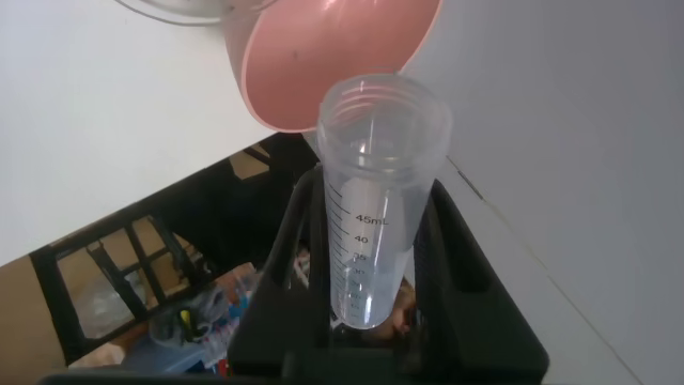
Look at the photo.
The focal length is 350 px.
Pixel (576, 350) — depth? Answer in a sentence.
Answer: Pixel (576, 350) has a depth from the camera of 37.2 cm.
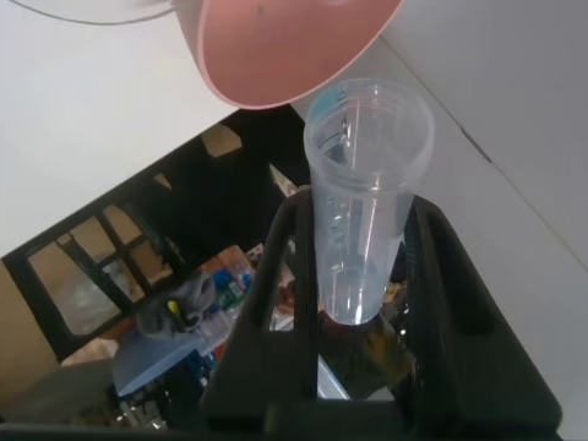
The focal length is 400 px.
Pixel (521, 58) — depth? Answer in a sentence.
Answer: Pixel (521, 58) has a depth from the camera of 28.5 cm.
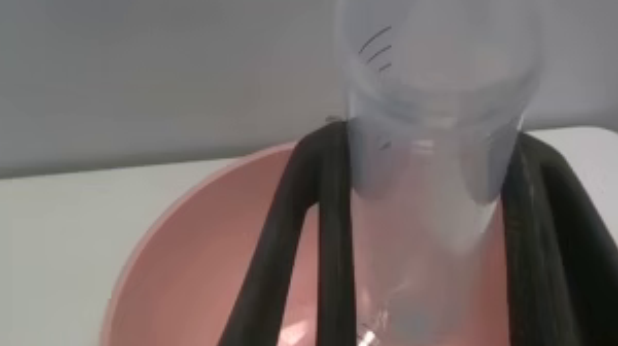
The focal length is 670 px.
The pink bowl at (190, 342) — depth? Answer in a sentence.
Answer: The pink bowl at (190, 342) has a depth from the camera of 24.2 cm.
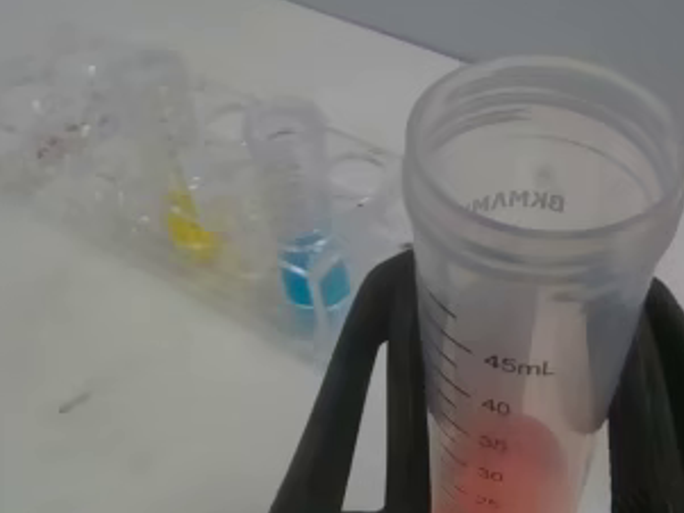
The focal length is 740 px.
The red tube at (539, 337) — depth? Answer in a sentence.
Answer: The red tube at (539, 337) has a depth from the camera of 9.3 cm.
